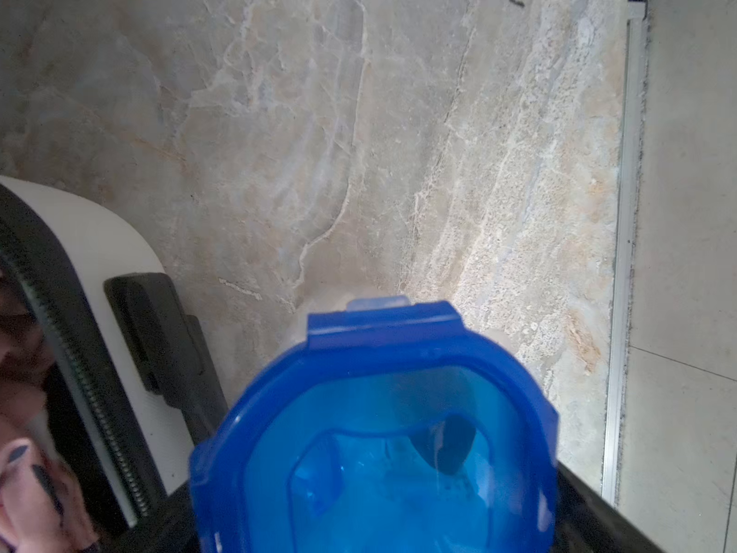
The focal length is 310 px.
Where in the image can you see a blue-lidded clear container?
[382, 383]

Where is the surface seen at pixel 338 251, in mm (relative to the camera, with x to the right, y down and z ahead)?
(-20, -14, 205)

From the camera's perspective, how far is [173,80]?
18.2 centimetres

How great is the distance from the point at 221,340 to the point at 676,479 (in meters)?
0.408

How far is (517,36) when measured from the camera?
0.689 ft

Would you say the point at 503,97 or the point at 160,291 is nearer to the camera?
the point at 160,291

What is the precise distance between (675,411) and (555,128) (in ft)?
0.858

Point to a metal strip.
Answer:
(621,287)

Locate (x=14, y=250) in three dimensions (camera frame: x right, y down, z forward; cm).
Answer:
(-9.8, -0.7, 8.9)

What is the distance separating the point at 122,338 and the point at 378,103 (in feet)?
0.582

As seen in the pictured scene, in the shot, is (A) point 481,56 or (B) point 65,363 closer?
(B) point 65,363

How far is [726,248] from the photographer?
0.740 ft

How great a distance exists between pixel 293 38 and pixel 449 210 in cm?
13.5

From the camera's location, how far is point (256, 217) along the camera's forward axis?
196mm

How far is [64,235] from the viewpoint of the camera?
107 mm

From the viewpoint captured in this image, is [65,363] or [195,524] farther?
[65,363]

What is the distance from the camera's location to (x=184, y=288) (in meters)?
0.193

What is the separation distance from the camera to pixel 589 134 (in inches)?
8.87

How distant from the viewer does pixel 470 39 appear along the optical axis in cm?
20.5
